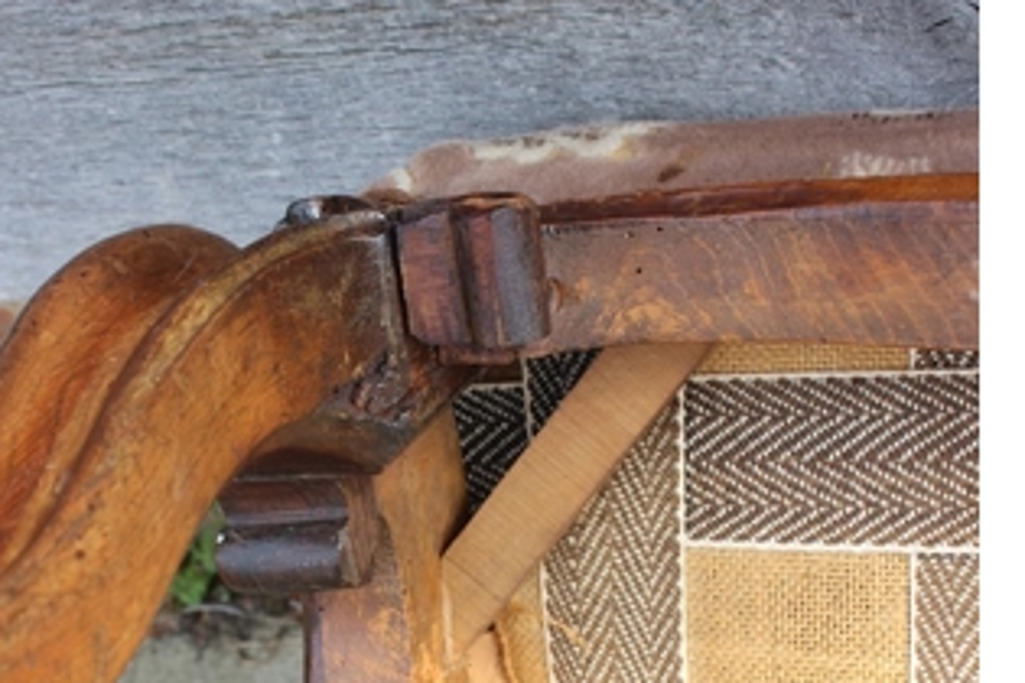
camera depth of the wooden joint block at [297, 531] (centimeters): 86.3
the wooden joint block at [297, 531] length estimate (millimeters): 50
